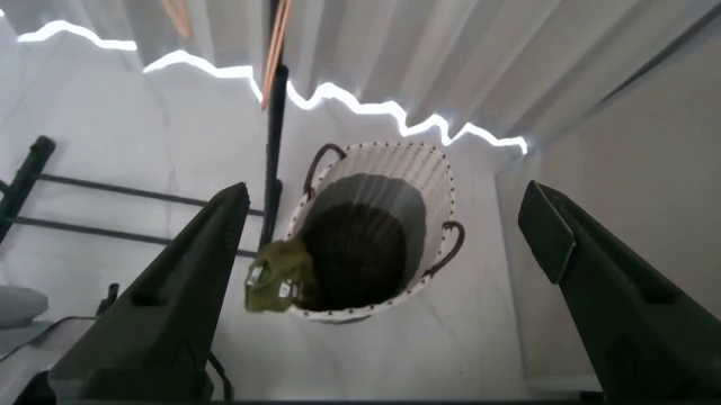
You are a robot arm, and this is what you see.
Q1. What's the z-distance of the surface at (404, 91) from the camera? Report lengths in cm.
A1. Approximately 140.9cm.

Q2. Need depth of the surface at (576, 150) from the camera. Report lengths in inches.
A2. The camera is 46.9in from the surface at (576, 150).

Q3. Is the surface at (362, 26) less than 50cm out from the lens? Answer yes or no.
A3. no

